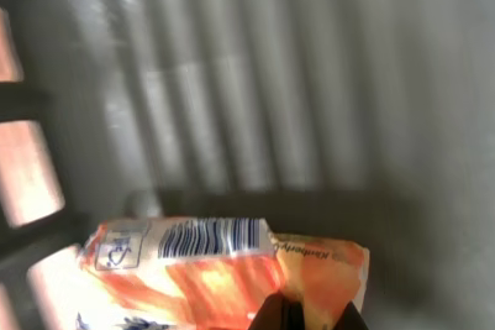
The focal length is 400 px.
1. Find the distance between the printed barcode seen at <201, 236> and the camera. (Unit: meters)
0.096
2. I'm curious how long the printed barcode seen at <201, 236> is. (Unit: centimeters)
2.3
